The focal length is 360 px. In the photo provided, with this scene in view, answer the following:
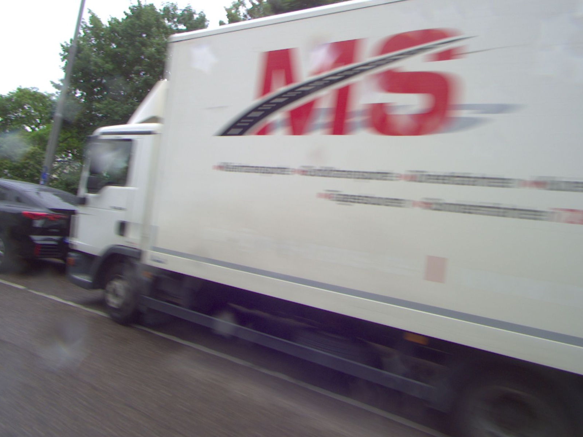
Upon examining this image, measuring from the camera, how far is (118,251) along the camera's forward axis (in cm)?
434

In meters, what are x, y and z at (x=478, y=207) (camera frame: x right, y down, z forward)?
(1.28, -0.07, 2.51)

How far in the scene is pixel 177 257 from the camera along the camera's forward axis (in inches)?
146

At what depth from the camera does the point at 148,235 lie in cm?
431

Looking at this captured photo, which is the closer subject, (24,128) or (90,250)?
(90,250)

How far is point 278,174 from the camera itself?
324 cm

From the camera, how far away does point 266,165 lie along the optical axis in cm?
334

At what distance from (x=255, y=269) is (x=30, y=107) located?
3888 cm

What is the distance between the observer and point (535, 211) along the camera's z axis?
235 cm

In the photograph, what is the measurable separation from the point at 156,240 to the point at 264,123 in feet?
5.69

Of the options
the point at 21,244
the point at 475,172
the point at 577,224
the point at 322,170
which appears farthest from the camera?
the point at 21,244

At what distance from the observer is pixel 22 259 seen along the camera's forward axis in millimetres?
5907

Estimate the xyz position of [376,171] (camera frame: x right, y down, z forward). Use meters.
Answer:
(0.67, -0.36, 2.88)

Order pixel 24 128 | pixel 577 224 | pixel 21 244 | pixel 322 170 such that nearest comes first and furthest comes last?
pixel 577 224 → pixel 322 170 → pixel 21 244 → pixel 24 128

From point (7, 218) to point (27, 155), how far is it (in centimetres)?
2379

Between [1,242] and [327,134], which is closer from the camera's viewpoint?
[327,134]

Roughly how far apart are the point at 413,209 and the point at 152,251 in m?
2.72

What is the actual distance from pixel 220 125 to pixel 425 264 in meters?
2.31

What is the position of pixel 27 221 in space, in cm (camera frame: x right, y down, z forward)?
(-443, 5, 586)

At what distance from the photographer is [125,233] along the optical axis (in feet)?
14.5

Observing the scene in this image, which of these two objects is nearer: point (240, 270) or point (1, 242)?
point (240, 270)

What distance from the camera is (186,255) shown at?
12.0ft

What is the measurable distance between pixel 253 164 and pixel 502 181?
2.03 metres
